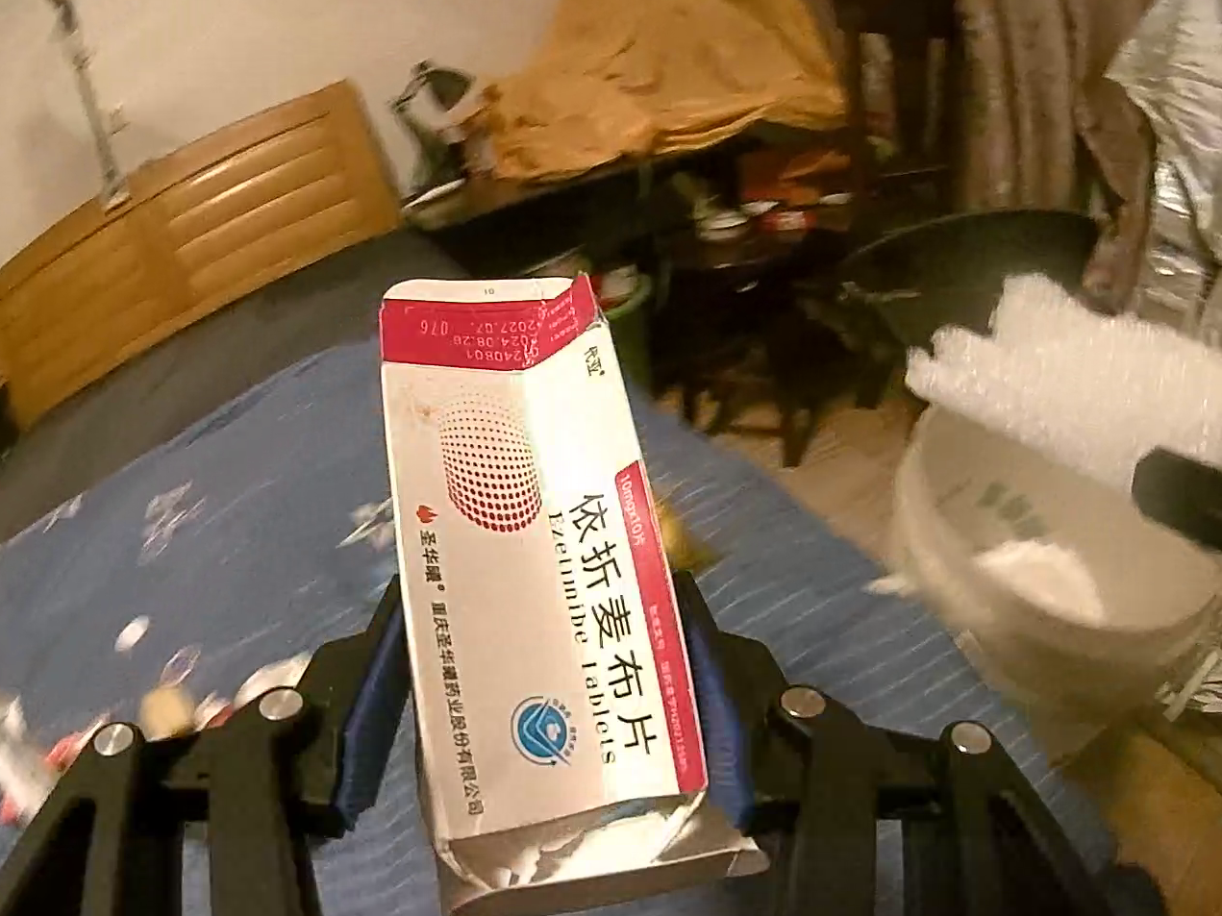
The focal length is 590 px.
The red-and-white tablet carton is approximately 4 centimeters in width.
The estimated depth of the bed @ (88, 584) from the camera is 53 centimeters.
